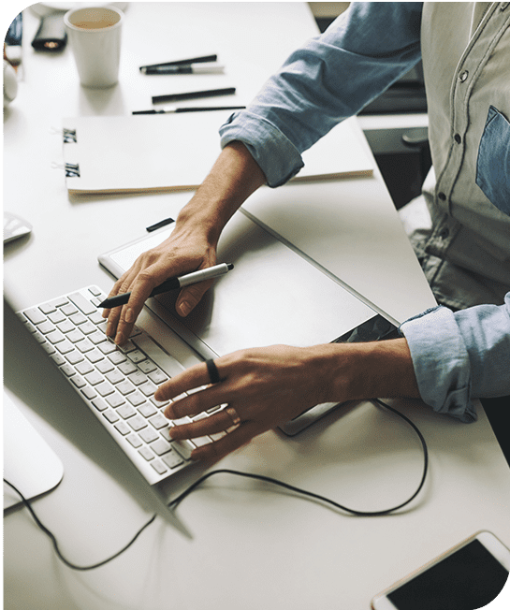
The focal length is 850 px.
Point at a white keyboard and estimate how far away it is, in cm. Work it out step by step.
Position in the image: (115, 378)
Edges: (51, 299), (182, 466)
Span in pixels = √((182 − 51)² + (466 − 299)²) = 212 px
Actual span ≈ 22.1 cm
Depth = focal length × actual span / span in pixels = 850 × 22.1 / 212 = 88.6 cm
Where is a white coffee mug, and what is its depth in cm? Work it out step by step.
Position in the image: (95, 44)
Edges: (91, 7), (101, 88)
Span in pixels = √((101 − 91)² + (88 − 7)²) = 82 px
Actual span ≈ 12.4 cm
Depth = focal length × actual span / span in pixels = 850 × 12.4 / 82 = 128.5 cm
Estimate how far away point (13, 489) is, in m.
0.775
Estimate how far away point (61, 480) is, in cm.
80.2
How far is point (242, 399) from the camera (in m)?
0.839
